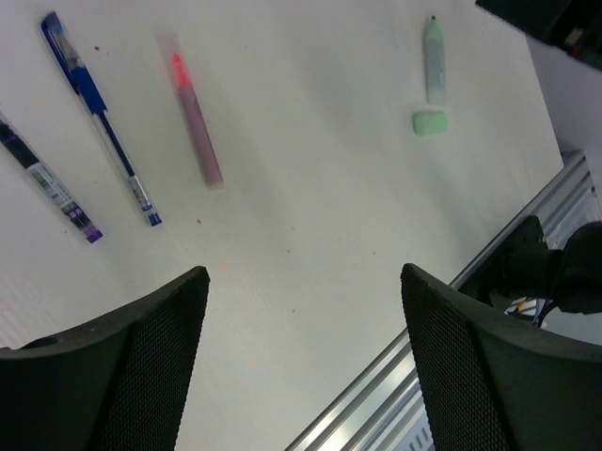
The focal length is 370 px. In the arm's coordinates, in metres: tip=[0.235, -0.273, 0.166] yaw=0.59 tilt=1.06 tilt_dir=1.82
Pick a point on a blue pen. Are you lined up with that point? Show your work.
Blue pen: pixel (80, 80)
Going straight down, the gripper lands at: (198, 267)
Error right in the picture ≈ -0.084 m
Error up in the picture ≈ 0.123 m
Picture right, in the arm's axes = (cos(yaw), sin(yaw)) = (cos(0.59), sin(0.59)) = (0.831, 0.556)
Picture up, in the arm's axes = (-sin(yaw), cos(yaw)) = (-0.556, 0.831)
Move = error right · picture right + error up · picture up = -0.084 · (0.831, 0.556) + 0.123 · (-0.556, 0.831) = (-0.138, 0.056) m
Target = tip + move = (0.235, -0.273) + (-0.138, 0.056) = (0.097, -0.217) m
Distance to move = √((-0.138)² + 0.056²) = 0.149 m
Lined up (within 0.02 m)? 0.149 ≥ 0.02, so no
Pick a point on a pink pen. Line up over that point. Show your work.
Pink pen: pixel (198, 127)
Going straight down, the gripper lands at: (198, 267)
Error right in the picture ≈ -0.005 m
Error up in the picture ≈ 0.107 m
Picture right, in the arm's axes = (cos(yaw), sin(yaw)) = (cos(0.59), sin(0.59)) = (0.831, 0.556)
Picture up, in the arm's axes = (-sin(yaw), cos(yaw)) = (-0.556, 0.831)
Move = error right · picture right + error up · picture up = -0.005 · (0.831, 0.556) + 0.107 · (-0.556, 0.831) = (-0.064, 0.086) m
Target = tip + move = (0.235, -0.273) + (-0.064, 0.086) = (0.171, -0.187) m
Distance to move = √((-0.064)² + 0.086²) = 0.107 m
Lined up already (within 0.02 m)? 0.107 ≥ 0.02, so no
